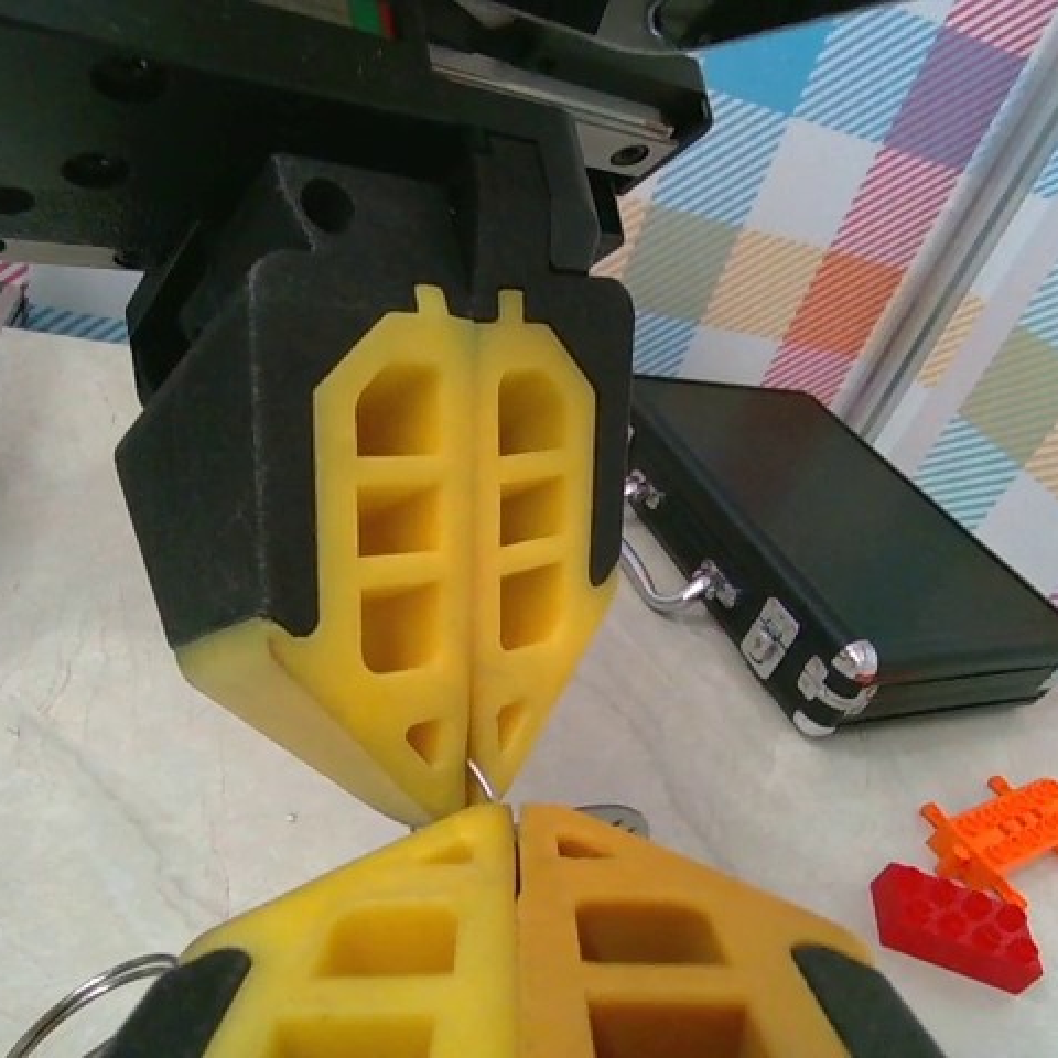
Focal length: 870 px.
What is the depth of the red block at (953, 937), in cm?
38.7
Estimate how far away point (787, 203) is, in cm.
70.2
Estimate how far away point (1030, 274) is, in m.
0.700
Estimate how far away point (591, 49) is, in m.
0.113
